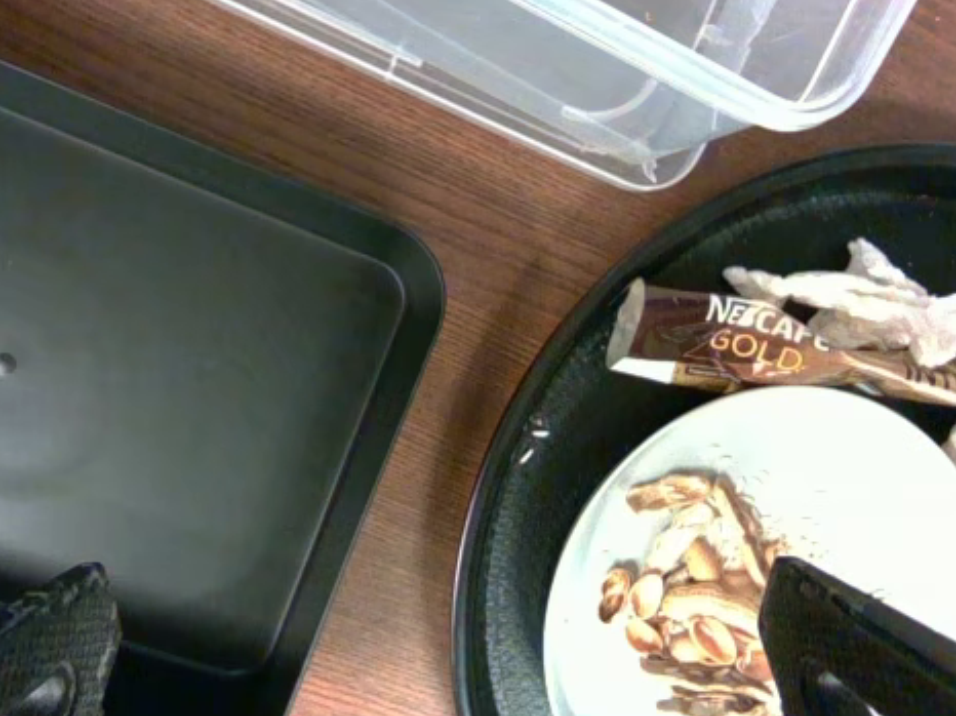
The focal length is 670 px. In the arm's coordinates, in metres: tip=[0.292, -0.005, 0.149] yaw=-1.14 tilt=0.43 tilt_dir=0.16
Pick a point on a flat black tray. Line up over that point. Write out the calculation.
Flat black tray: at (95, 362)
Spot straight below the gripper: (394, 437)
Gap right in the picture ≈ -0.107 m
Gap up in the picture ≈ 0.026 m
Picture right, in the arm's axes = (cos(yaw), sin(yaw)) = (cos(-1.14), sin(-1.14)) = (0.418, -0.909)
Picture up, in the arm's axes = (-sin(yaw), cos(yaw)) = (0.909, 0.418)
Move = gap right × picture right + gap up × picture up = -0.107 × (0.418, -0.909) + 0.026 × (0.909, 0.418) = (-0.021, 0.108) m
Goal = tip + move = (0.292, -0.005) + (-0.021, 0.108) = (0.271, 0.103) m
Length of the move = √((-0.021)² + 0.108²) = 0.110 m
Lined up to begin with (within 0.02 m)? 0.110 ≥ 0.02, so no
